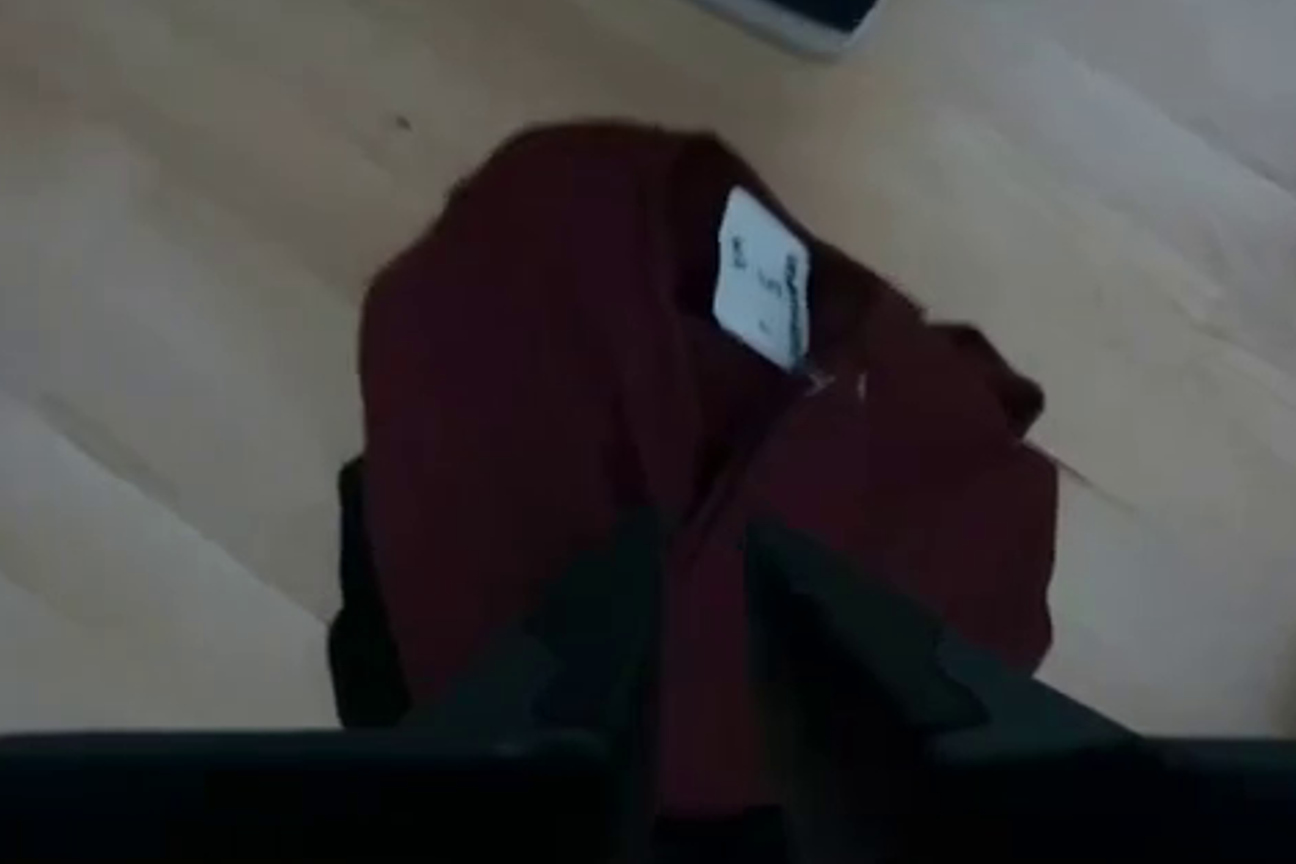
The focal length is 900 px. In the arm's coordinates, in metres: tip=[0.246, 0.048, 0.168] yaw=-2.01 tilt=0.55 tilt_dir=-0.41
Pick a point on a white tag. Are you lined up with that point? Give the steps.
White tag: pixel (760, 284)
Going straight down, the gripper lands at: (662, 558)
Gap right in the image ≈ 0.027 m
Gap up in the image ≈ 0.074 m
Image right, in the arm's axes = (cos(yaw), sin(yaw)) = (cos(-2.01), sin(-2.01)) = (-0.425, -0.905)
Image up, in the arm's axes = (-sin(yaw), cos(yaw)) = (0.905, -0.425)
Move = gap right × image right + gap up × image up = 0.027 × (-0.425, -0.905) + 0.074 × (0.905, -0.425) = (0.055, -0.056) m
Target = tip + move = (0.246, 0.048) + (0.055, -0.056) = (0.301, -0.008) m
Distance to move = √(0.055² + (-0.056)²) = 0.078 m
Lined up (within 0.02 m)? 0.078 ≥ 0.02, so no
